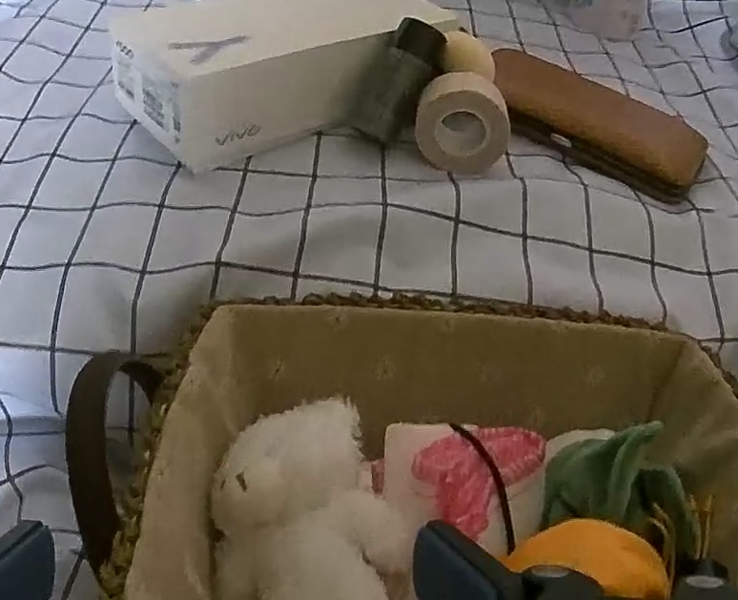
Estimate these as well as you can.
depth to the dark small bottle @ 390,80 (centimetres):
36
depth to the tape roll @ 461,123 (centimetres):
35
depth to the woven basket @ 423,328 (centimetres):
30
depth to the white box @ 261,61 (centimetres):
33
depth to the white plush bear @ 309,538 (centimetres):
23
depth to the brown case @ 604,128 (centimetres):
38
